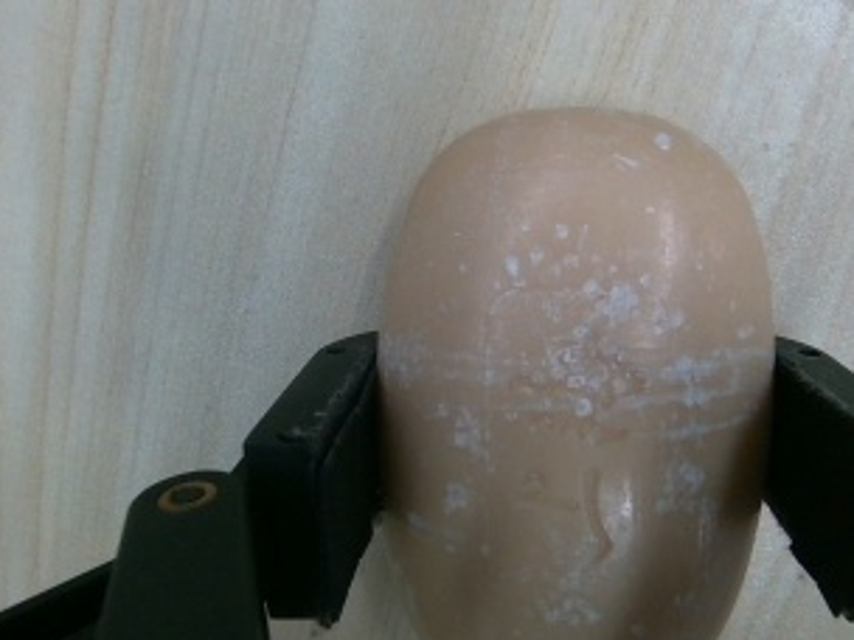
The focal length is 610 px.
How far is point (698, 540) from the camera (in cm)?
7.6
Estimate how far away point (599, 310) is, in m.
0.07
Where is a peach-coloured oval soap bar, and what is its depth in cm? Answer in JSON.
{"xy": [574, 343], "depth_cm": 7.1}
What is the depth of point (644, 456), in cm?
7.2
